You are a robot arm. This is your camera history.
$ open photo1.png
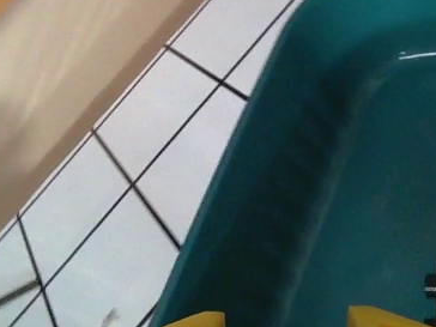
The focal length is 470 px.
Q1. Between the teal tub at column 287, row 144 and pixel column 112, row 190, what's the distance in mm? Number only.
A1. 185

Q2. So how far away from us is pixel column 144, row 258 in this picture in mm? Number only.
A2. 310

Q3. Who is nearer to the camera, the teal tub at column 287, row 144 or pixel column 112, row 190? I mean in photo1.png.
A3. teal tub at column 287, row 144

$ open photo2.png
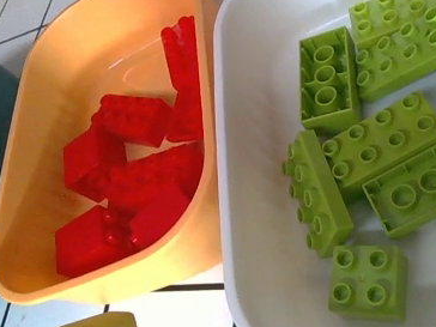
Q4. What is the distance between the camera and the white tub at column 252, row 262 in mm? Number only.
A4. 216

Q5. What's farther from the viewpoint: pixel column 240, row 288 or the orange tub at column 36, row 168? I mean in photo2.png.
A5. orange tub at column 36, row 168

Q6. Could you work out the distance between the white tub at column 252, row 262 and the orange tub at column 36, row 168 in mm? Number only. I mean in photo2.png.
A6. 203

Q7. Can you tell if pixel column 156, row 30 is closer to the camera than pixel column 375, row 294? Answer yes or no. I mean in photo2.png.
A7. no

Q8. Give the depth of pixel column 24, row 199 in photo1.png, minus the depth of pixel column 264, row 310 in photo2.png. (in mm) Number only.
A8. 308

